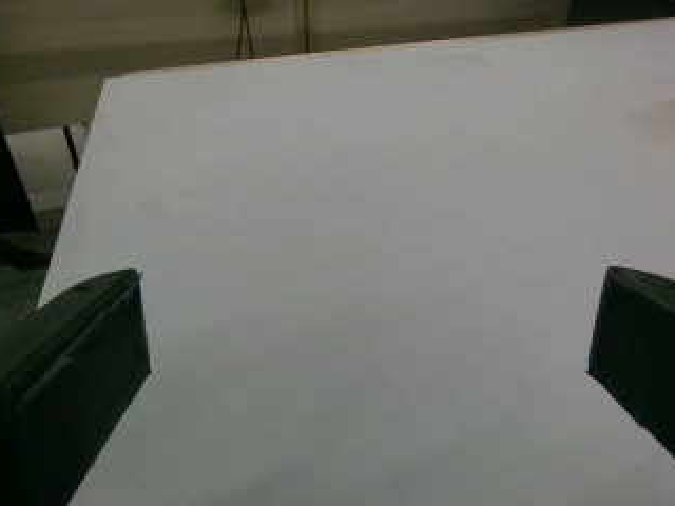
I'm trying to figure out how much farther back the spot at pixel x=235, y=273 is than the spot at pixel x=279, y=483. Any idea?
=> The spot at pixel x=235, y=273 is 0.069 meters farther back.
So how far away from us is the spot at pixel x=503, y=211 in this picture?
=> The spot at pixel x=503, y=211 sits about 0.237 meters away.
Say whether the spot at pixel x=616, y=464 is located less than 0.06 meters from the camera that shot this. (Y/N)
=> N
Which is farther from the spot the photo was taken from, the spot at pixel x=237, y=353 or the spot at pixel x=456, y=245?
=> The spot at pixel x=456, y=245 is deeper.
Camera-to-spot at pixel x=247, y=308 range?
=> Somewhere near 0.186 meters.
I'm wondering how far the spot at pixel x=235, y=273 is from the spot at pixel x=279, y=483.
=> 0.095 meters
